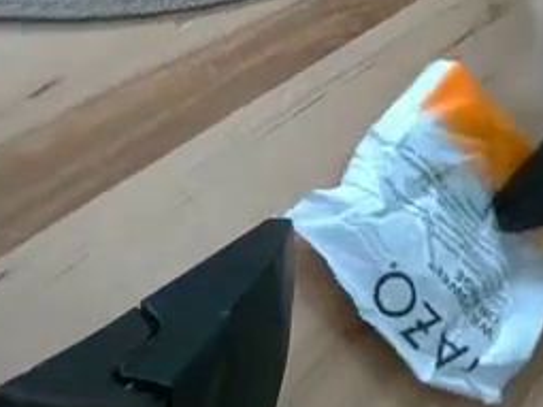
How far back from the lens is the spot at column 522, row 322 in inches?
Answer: 6.7 inches.
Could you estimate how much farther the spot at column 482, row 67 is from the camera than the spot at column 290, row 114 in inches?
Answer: 1.3 inches.
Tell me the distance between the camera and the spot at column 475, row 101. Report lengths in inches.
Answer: 7.4 inches.
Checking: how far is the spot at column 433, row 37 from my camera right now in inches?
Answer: 7.6 inches.
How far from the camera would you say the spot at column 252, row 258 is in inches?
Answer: 3.6 inches.
